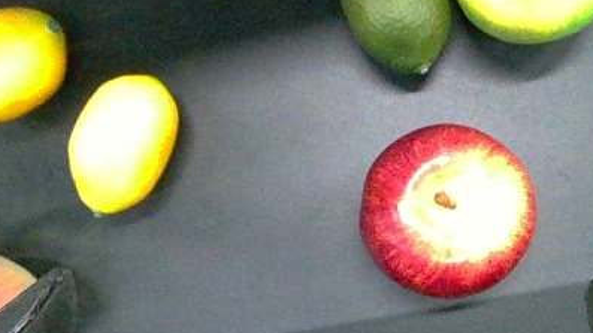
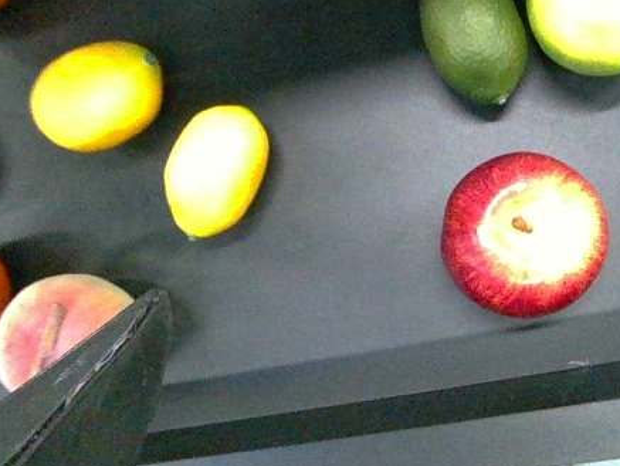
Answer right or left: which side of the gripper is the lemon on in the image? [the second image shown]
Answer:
left
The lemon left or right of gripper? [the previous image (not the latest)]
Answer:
left
